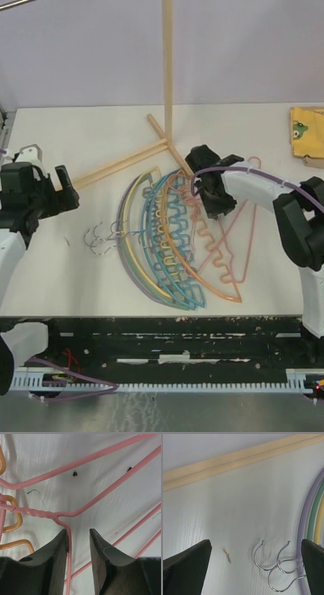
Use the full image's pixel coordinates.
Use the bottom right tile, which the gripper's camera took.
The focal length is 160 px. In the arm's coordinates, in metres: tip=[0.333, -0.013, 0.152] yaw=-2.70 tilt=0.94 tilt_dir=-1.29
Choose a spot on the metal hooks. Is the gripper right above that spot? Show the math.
Metal hooks: pixel (278, 564)
Where the gripper would land: (239, 535)
Gap right in the picture ≈ 0.075 m
Gap up in the picture ≈ -0.057 m
Picture right, in the arm's axes = (cos(yaw), sin(yaw)) = (cos(-2.70), sin(-2.70)) = (-0.904, -0.427)
Picture up, in the arm's axes = (-sin(yaw), cos(yaw)) = (0.427, -0.904)
Move = gap right × picture right + gap up × picture up = 0.075 × (-0.904, -0.427) + (-0.057) × (0.427, -0.904) = (-0.092, 0.020) m
Target = tip + move = (0.333, -0.013) + (-0.092, 0.020) = (0.241, 0.007) m
Distance to move = √((-0.092)² + 0.020²) = 0.094 m
Lined up (within 0.02 m)? 0.094 ≥ 0.02, so no
